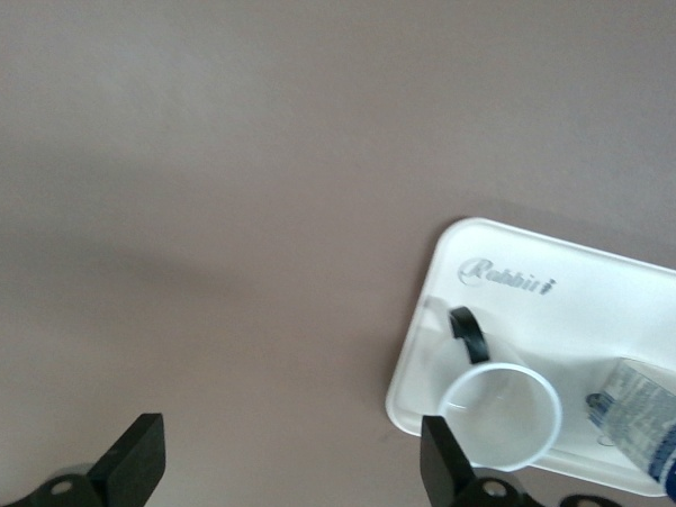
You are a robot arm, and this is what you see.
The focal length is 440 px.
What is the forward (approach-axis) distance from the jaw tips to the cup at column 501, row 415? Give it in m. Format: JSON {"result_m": 0.232}
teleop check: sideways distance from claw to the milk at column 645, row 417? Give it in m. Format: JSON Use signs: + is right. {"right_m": 0.284}
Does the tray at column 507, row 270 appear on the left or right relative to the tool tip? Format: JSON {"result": "right"}
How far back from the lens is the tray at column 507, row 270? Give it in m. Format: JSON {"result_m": 0.398}
